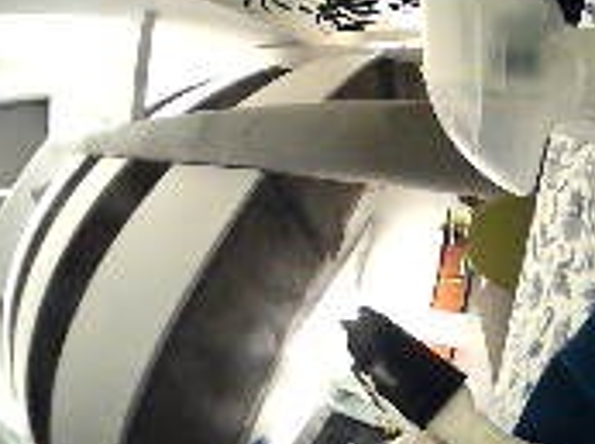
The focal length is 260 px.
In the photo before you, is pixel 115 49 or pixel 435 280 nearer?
pixel 115 49

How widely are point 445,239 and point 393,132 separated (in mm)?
3750

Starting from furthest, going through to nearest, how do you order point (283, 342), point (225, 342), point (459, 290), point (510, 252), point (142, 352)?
point (459, 290) → point (283, 342) → point (225, 342) → point (142, 352) → point (510, 252)

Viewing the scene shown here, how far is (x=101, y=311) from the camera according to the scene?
188.2cm

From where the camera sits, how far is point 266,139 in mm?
1932

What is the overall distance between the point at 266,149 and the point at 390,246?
141.53 inches

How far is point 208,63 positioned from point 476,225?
506.6 cm

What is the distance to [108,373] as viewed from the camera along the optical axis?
157.1 cm

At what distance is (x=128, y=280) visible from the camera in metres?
1.949

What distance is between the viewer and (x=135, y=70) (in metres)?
3.220

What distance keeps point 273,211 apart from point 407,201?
3.570 meters

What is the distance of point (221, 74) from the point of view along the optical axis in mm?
4551

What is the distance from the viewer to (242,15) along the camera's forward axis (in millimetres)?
3261

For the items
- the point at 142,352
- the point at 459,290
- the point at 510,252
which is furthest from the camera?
the point at 459,290

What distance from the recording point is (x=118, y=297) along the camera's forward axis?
1.896 meters

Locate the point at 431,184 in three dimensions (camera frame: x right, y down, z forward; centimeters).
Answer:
(82.6, -22.1, 147.8)

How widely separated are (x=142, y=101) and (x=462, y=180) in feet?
14.289

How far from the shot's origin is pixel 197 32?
357.9 centimetres

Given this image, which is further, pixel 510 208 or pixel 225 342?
pixel 225 342

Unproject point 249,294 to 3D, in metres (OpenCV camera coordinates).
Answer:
(-0.416, 0.626, 2.232)

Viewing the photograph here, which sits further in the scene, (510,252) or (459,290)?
(459,290)

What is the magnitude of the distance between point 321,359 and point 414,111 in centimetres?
374.0

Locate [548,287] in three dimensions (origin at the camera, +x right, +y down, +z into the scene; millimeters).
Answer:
(449, 135, 343)
